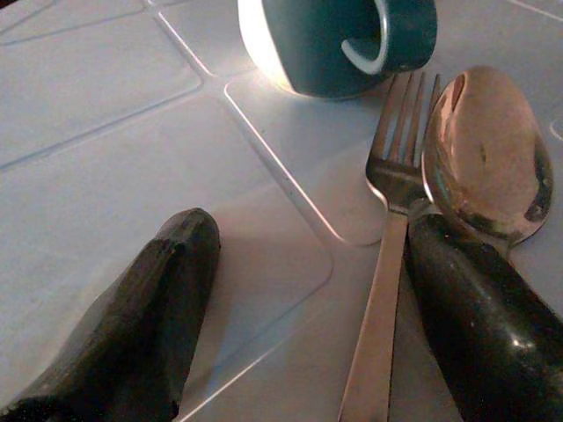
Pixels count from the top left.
1. how much farther is the spot at pixel (84, 120) compared to the spot at pixel (310, 392)
Use a full sentence.
Relative to the camera, the spot at pixel (84, 120) is deeper than the spot at pixel (310, 392) by 58 mm.
2. I'm trying to figure out if the spot at pixel (392, 378) or the spot at pixel (361, 213) is closer to the camera. Which? Use a full sentence.
In the depth comparison of the spot at pixel (392, 378) and the spot at pixel (361, 213), the closer one is the spot at pixel (392, 378).
3. Estimate the distance between the camera and the spot at pixel (198, 97). Use a full sentence.
The z-distance from the camera to the spot at pixel (198, 97) is 147 mm.
